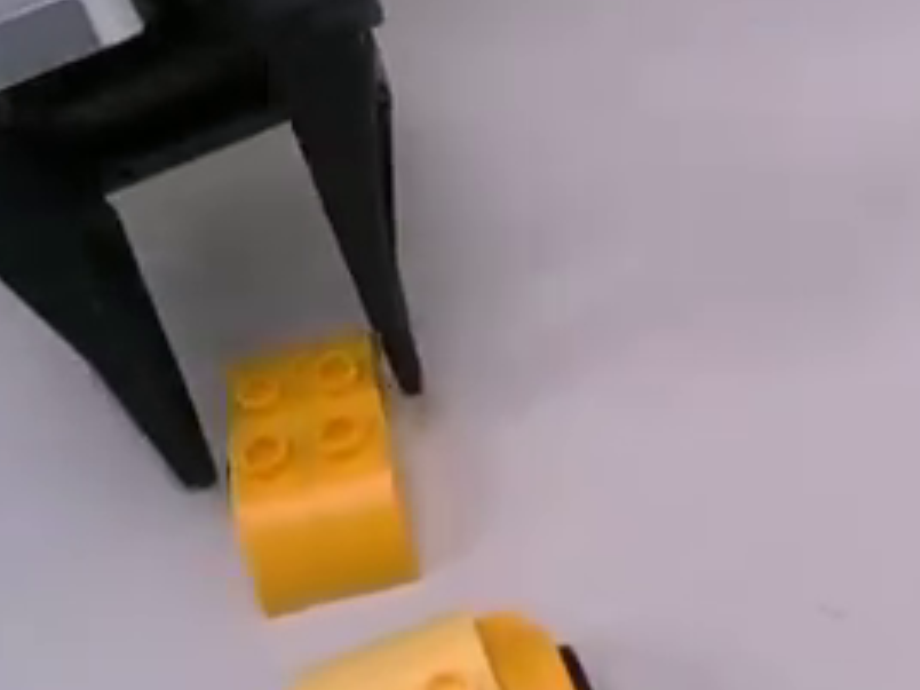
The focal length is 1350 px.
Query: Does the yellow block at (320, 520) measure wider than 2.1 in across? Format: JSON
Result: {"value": false}
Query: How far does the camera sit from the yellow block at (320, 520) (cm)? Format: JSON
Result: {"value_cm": 26.3}
